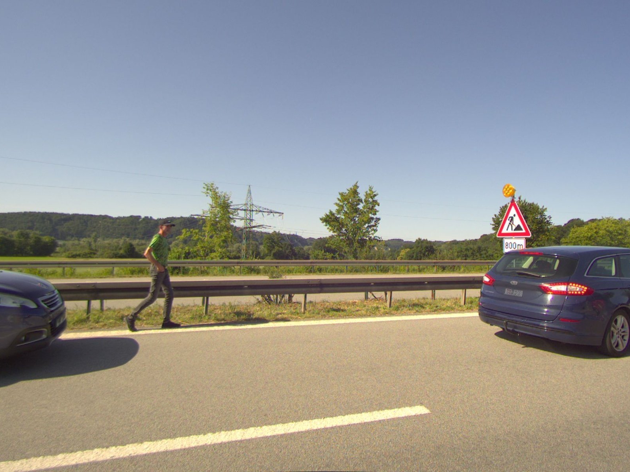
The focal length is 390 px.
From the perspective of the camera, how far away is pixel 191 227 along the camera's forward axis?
24.5 m

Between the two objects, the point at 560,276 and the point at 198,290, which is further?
the point at 198,290

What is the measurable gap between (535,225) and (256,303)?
124 feet

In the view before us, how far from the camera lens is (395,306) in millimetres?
8311

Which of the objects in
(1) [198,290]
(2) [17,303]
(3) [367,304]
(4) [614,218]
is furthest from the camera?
(4) [614,218]

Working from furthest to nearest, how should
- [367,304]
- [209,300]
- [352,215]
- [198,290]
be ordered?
1. [352,215]
2. [209,300]
3. [367,304]
4. [198,290]

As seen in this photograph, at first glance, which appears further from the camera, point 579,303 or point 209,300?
point 209,300

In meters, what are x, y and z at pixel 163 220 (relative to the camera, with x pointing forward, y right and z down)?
(6.50, -2.50, -0.24)

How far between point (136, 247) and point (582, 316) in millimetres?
6433

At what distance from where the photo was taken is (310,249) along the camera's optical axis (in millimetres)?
30708

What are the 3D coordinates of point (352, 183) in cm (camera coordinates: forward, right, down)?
(3003, 293, -389)

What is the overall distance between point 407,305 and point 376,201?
2190 cm

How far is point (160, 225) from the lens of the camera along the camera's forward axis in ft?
20.9

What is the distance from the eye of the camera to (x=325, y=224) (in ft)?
94.5

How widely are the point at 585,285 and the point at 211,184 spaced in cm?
2293

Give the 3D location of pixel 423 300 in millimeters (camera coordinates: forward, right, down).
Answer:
(9237, 2602, 1501)

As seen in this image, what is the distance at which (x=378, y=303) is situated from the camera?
8577mm

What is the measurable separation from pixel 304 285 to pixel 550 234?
3791cm

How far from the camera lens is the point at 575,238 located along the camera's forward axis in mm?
45359

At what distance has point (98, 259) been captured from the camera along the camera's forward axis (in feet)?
61.0

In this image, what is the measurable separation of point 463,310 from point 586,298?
3.25 metres

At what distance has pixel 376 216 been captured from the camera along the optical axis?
29527 millimetres

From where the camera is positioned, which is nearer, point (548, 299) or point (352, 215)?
point (548, 299)
